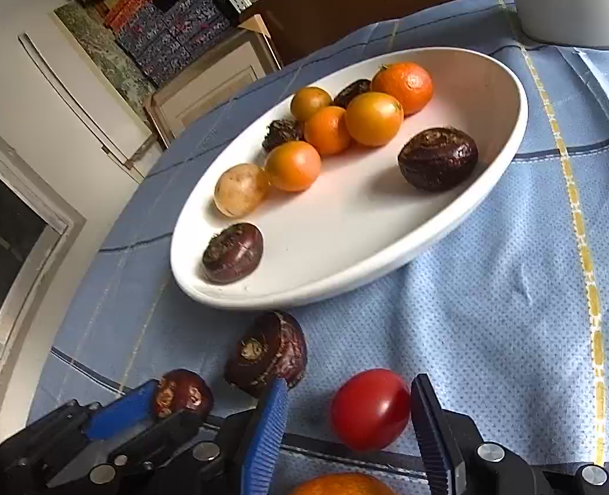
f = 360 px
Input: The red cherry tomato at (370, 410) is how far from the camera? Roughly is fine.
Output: 10 cm
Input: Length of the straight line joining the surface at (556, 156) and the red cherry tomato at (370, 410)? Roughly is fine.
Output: 17 cm
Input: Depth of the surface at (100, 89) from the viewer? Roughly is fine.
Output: 124 cm
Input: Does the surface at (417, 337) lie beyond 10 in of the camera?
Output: nope
